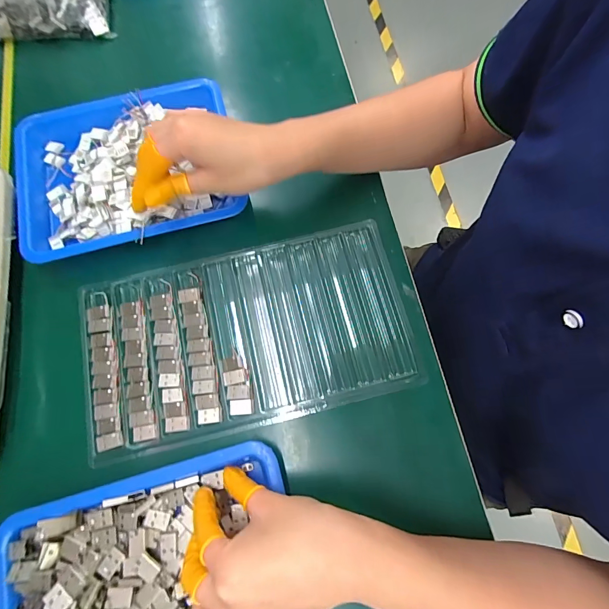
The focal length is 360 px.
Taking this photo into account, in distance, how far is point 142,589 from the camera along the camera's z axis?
0.255m

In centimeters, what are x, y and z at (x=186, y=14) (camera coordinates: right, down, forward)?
(-15.0, -37.1, 45.6)

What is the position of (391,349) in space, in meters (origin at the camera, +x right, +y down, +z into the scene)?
(0.079, 0.041, 0.321)

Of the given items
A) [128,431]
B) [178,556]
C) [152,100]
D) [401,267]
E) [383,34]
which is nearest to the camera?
[178,556]

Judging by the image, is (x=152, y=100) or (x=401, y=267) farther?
(x=152, y=100)

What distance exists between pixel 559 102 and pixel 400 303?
0.183 metres

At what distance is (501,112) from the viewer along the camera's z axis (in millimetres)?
279

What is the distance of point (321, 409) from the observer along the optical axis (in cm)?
30.9

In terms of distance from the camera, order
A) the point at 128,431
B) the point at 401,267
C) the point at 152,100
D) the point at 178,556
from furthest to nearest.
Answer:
the point at 152,100, the point at 401,267, the point at 128,431, the point at 178,556

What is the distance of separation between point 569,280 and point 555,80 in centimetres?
12.6

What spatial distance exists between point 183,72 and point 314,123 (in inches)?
11.76

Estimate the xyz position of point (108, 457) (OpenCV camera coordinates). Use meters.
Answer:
(-0.164, 0.128, 0.299)

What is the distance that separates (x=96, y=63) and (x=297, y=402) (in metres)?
0.513

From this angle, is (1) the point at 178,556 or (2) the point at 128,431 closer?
(1) the point at 178,556

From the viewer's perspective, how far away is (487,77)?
0.285 meters

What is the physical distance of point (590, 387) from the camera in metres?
0.186

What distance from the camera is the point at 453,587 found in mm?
213

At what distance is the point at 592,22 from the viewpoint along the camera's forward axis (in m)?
0.191

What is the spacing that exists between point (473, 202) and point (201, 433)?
1183 mm

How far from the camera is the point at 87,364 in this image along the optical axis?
0.322 metres

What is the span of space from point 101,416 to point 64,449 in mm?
46

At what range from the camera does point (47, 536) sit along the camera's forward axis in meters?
0.260

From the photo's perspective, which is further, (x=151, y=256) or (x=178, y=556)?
(x=151, y=256)
